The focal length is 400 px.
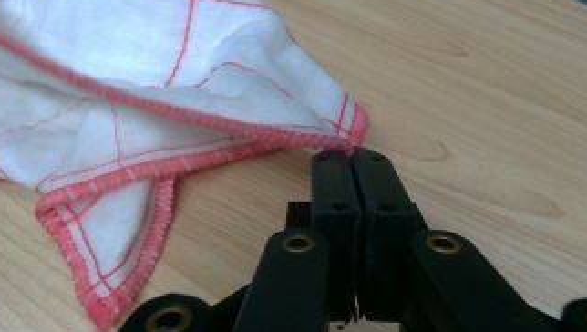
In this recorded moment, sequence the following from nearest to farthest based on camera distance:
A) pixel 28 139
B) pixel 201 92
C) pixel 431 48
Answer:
1. pixel 201 92
2. pixel 28 139
3. pixel 431 48

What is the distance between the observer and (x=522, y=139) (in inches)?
6.93

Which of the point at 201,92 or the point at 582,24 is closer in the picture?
the point at 201,92

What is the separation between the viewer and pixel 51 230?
153mm

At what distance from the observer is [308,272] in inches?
2.57

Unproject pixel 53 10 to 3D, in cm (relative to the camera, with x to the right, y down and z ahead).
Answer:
(-10.2, -6.6, 17.1)

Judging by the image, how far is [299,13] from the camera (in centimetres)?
22.1

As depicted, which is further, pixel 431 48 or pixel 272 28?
pixel 431 48

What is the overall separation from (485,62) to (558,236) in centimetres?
9.4

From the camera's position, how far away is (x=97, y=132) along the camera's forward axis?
0.531 feet

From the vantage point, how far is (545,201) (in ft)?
0.53

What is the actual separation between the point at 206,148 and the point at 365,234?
100 mm

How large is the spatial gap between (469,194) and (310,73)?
0.08 metres

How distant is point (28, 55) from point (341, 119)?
133mm

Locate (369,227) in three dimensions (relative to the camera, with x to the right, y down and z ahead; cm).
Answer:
(1.5, 1.2, 7.8)

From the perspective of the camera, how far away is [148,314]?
6.0cm

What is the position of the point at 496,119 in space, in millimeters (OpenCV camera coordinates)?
(96, -22, 182)

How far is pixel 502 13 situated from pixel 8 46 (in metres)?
0.24

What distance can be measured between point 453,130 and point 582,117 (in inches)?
2.51

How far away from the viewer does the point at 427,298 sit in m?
0.07

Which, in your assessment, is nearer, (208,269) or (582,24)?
(208,269)

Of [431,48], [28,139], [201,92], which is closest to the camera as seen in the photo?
[201,92]

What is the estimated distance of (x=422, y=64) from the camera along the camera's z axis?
20.0 centimetres
